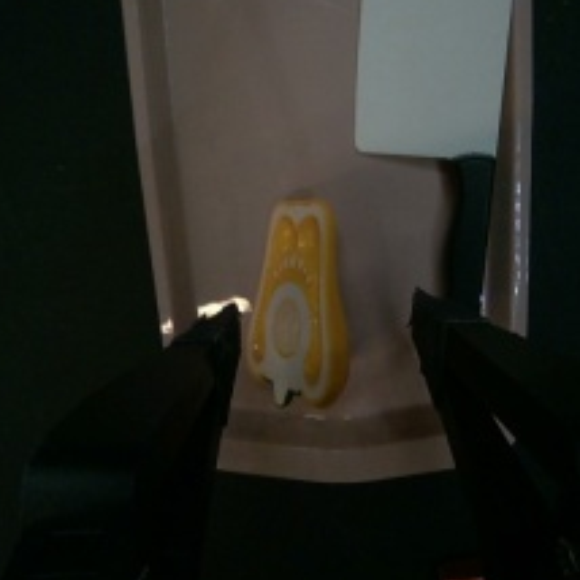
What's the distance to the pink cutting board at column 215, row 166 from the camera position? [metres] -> The depth is 0.200 metres.
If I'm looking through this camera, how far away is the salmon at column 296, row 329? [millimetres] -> Maybe 175 millimetres.
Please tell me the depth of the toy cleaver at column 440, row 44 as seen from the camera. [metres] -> Looks like 0.168 metres.
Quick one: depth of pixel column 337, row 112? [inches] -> Maybe 7.3 inches.
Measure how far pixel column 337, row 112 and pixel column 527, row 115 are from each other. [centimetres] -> Somewhere around 7.7 centimetres.
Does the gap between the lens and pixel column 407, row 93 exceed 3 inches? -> Yes
